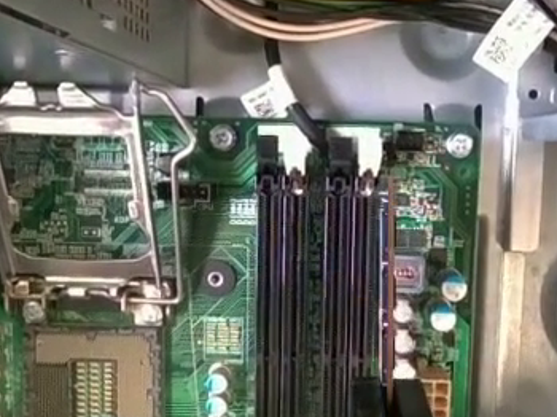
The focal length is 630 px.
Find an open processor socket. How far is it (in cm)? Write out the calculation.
Position in the image: (91, 395)
Opposite edges: (29, 393), (159, 393)
Size in the image = 159 − 29 = 130 px
Real size ≈ 4.0 cm
Distance from the camera = focal length × real size / size in the image = 630 × 4.0 / 130 = 19.4 cm
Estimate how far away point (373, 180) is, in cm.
18.2
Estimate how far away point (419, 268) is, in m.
0.189
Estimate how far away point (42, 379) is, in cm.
19.2
